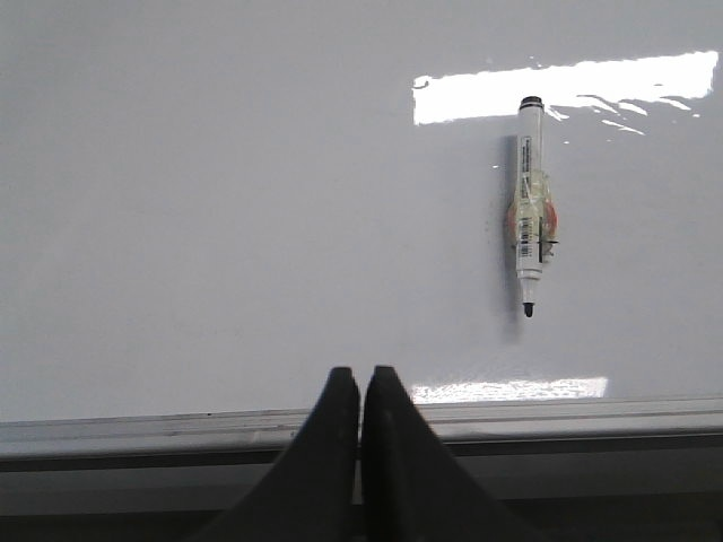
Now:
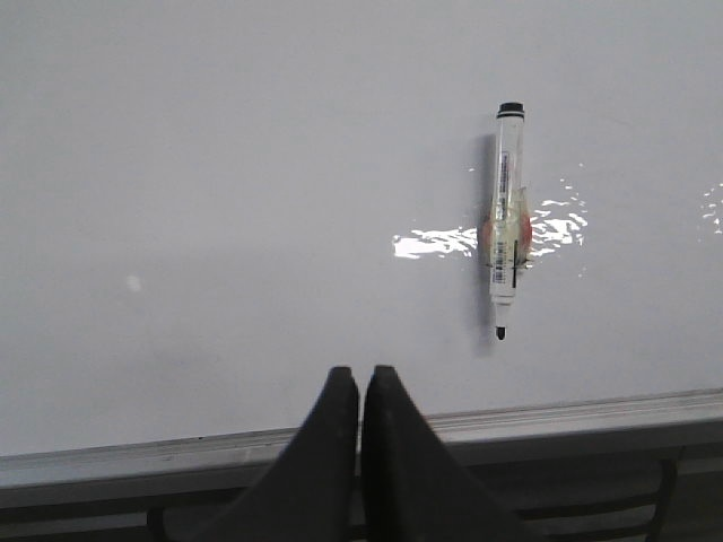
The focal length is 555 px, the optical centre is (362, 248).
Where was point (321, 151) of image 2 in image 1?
[353, 144]
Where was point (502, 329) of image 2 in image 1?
[529, 305]
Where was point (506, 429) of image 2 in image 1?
[538, 422]
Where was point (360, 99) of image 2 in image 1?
[391, 103]
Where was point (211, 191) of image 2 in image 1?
[248, 174]
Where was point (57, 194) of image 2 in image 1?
[105, 171]
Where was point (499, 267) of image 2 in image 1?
[525, 241]
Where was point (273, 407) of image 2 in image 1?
[288, 385]
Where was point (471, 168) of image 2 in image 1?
[494, 165]
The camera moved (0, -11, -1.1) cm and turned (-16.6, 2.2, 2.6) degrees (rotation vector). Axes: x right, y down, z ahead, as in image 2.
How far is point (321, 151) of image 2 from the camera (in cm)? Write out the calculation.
Match in image 1: (353, 144)
Lens distortion: small
Without the rotation = (353, 144) rotated by (16.6, -2.2, -2.6) degrees = (320, -37)
Disparity in y = -37 - 151 = -188 px
Pixels from centre = -37 - 248 = -285 px
Depth = (focal length * move down - pixels from centre * move ahead) / disparity = (555 * (-11) - (-285) * (-1.1)) / (-188) = (-6105 - 313.5) / (-188) = -6418.5 / (-188) = 34.1 cm
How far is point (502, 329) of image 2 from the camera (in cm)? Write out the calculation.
Match in image 1: (529, 305)
Lens distortion: small
Without the rotation = (529, 305) rotated by (16.6, -2.2, -2.6) degrees = (507, 136)
Disparity in y = 136 - 329 = -193 px
Pixels from centre = 136 - 248 = -112 px
Depth = (focal length * move down - pixels from centre * move ahead) / disparity = (555 * (-11) - (-112) * (-1.1)) / (-193) = (-6105 - 123.2) / (-193) = -6228.2 / (-193) = 32.3 cm
